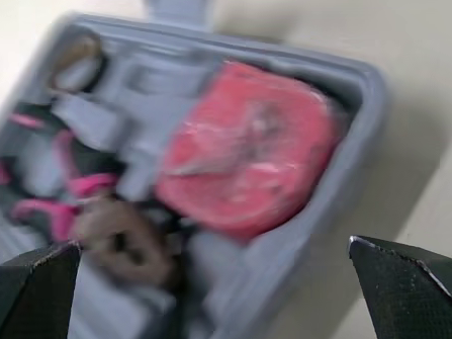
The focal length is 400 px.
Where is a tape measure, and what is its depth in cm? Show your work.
Location: (246, 161)
Endpoints: (207, 228), (289, 78)
Apparent span = sqrt((289 - 207)**2 + (228 - 78)**2) = 171 px
Actual span ~ 5.7 cm
Depth = focal length * actual span / apparent span = 400 * 5.7 / 171 = 13.3 cm
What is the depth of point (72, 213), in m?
0.175
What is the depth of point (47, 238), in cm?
19.0
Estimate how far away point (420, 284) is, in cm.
7.1
